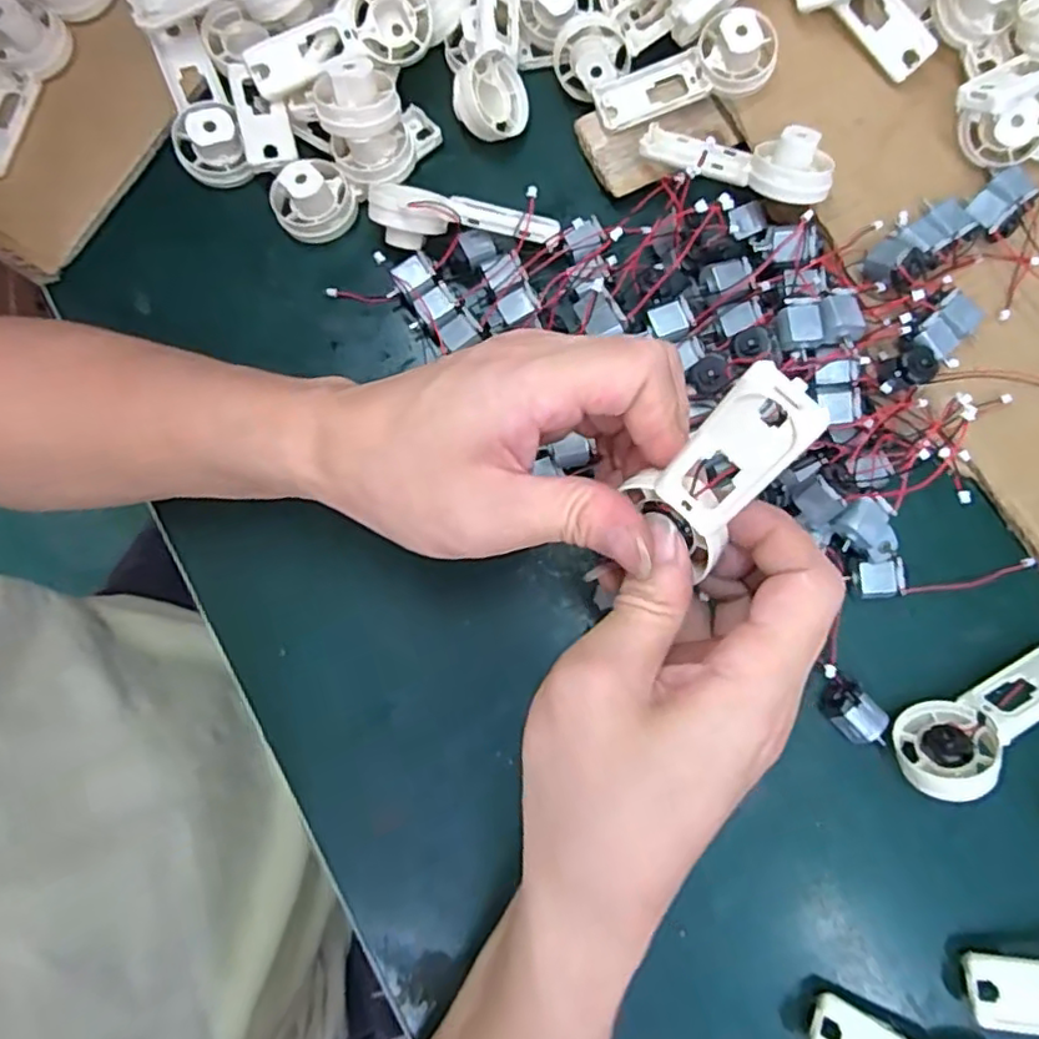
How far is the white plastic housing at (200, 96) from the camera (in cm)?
37.1
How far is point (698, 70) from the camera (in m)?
0.347
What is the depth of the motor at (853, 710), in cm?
31.4
